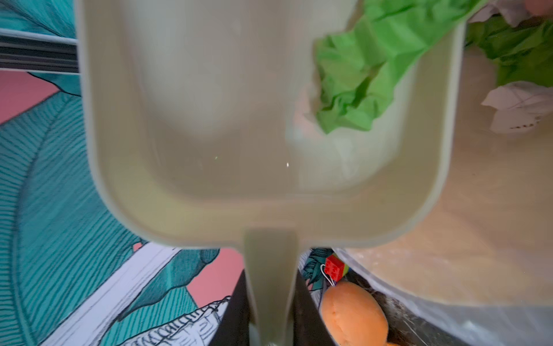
1. How far do I shift left or right to line up with the orange toy at column 353, row 317?
150 millimeters right
2. What depth does the camera see the orange toy at column 353, row 317 at?
Roughly 348 millimeters
3. How far forward must the end effector still travel before its fingertips come level with the red brick at column 333, row 267?
Roughly 201 millimeters
4. What lateral correction lines the TCP up with the red brick at column 333, row 267?
129 millimeters right
